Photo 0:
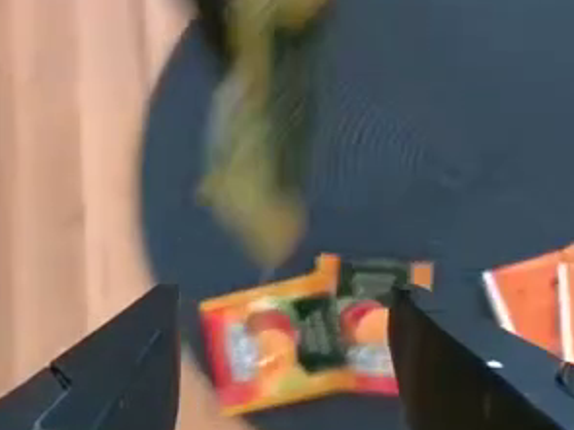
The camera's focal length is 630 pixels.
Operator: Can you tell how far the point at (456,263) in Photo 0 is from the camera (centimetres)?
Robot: Close to 37.5 cm.
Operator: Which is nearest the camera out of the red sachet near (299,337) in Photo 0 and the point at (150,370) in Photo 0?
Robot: Should be the point at (150,370) in Photo 0.
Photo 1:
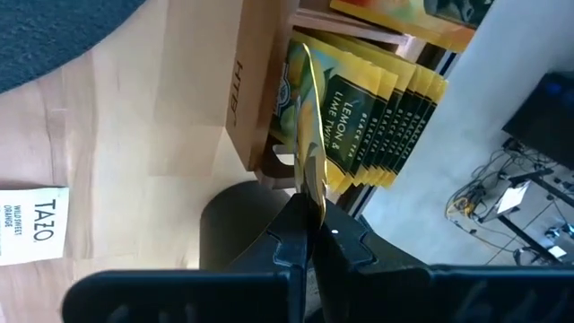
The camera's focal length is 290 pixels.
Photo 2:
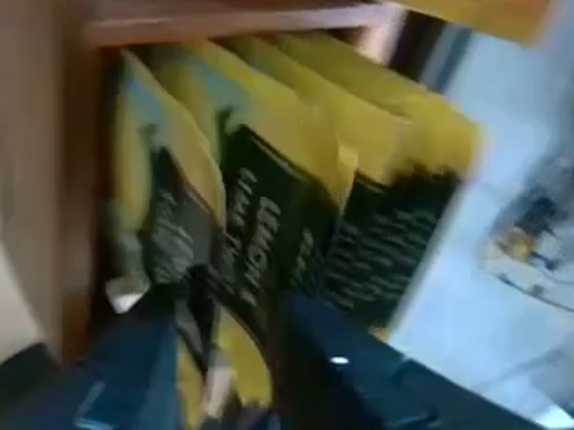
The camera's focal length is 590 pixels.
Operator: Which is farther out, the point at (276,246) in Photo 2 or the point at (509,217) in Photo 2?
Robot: The point at (509,217) in Photo 2 is the more distant one.
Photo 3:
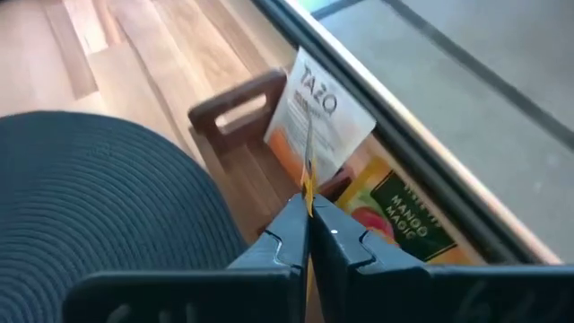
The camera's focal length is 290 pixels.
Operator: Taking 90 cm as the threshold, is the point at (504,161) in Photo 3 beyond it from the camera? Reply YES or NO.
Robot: YES
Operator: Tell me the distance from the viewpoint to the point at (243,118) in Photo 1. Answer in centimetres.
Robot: Depth: 14.9 cm.
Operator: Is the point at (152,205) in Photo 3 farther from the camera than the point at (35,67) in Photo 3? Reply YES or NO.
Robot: NO
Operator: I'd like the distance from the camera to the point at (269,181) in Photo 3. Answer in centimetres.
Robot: Estimated at 22.3 cm.
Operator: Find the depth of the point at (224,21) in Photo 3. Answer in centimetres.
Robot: I'd say 31.8 cm.
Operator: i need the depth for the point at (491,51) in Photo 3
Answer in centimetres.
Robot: Roughly 139.6 cm.
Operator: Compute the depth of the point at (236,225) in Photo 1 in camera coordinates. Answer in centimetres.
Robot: I'd estimate 19.6 cm.
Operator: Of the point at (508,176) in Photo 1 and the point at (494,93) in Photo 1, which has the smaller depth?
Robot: The point at (494,93) in Photo 1 is closer.
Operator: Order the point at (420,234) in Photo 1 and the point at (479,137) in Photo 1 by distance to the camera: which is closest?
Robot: The point at (479,137) in Photo 1 is closer.
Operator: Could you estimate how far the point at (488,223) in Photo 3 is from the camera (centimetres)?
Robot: 18.7 cm from the camera.
